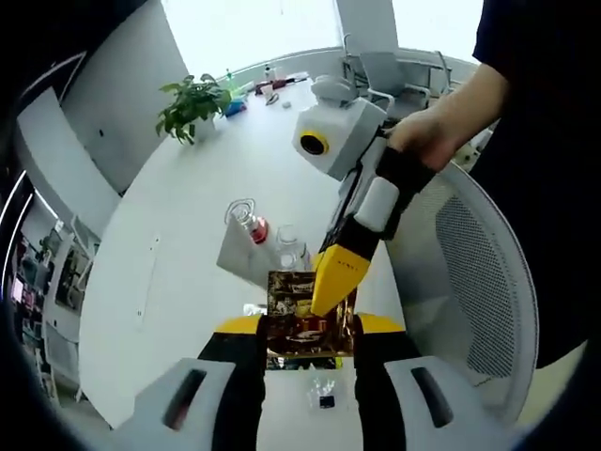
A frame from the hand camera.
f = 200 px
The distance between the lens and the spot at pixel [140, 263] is 44.3 centimetres.
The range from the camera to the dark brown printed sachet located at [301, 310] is 12.5 centimetres.
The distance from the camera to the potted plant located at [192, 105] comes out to 64.8 centimetres.
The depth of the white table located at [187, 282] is 37.7 centimetres.
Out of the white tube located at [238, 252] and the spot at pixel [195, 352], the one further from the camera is the spot at pixel [195, 352].
